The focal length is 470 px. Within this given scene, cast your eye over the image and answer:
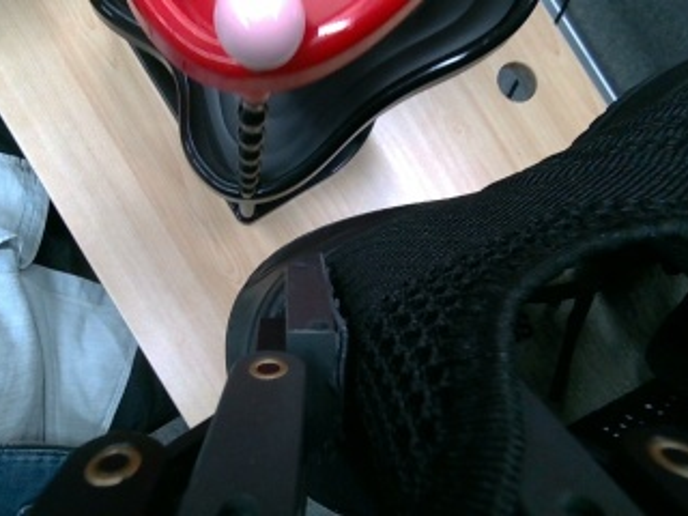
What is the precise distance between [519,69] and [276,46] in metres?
0.489

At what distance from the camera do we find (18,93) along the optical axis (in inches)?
17.71

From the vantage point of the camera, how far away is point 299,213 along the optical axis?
0.497m

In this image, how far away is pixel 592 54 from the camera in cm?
139.8

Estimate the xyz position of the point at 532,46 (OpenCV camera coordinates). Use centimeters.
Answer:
(22.0, -25.0, 57.0)

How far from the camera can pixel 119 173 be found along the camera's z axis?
46.3 cm

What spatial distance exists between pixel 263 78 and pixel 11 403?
1.417 feet

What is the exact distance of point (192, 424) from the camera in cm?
45.4

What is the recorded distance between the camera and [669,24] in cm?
144.9

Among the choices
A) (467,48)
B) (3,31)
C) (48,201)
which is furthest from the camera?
(48,201)

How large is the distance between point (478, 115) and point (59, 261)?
508 mm

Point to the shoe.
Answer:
(538,282)

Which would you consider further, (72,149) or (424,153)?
(424,153)

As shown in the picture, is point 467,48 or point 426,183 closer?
point 467,48

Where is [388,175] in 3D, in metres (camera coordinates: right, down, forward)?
(0.047, -0.091, 0.519)

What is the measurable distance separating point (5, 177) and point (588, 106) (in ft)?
2.239

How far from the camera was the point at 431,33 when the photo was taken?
0.342 metres

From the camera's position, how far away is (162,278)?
18.19 inches
